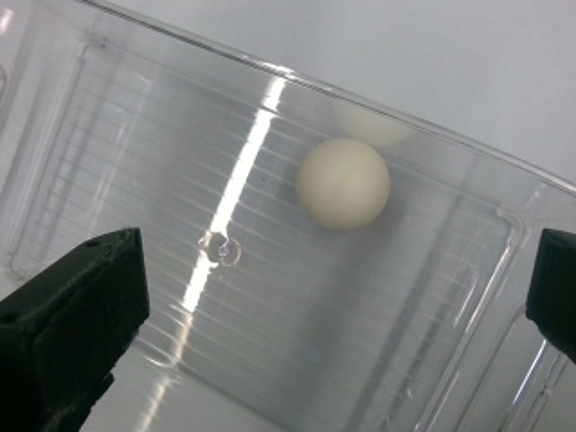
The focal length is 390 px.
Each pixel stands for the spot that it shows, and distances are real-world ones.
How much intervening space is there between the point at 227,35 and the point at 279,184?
0.285ft

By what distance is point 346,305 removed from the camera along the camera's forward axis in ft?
0.67

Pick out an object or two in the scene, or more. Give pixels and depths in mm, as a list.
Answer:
- white ball (344, 182): 168 mm

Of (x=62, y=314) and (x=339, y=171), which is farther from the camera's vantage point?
(x=339, y=171)

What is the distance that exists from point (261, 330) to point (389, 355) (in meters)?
0.07

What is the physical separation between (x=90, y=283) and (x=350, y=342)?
16.2 cm

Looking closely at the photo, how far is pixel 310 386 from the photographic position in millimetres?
212

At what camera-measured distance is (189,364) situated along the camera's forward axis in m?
0.23

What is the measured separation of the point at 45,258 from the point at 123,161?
82 millimetres

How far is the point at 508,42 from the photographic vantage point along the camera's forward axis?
0.18 m

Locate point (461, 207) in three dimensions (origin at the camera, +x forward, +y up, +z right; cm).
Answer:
(18.9, 0.4, 8.6)

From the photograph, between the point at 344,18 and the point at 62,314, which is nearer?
the point at 62,314

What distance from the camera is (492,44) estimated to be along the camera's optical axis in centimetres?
18.3

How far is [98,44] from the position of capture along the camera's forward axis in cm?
23.3

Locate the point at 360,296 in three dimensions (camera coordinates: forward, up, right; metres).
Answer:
(0.203, -0.042, 0.038)

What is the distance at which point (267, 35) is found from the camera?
0.21m

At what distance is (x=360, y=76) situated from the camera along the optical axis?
0.20 metres

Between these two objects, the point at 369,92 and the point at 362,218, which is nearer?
the point at 362,218
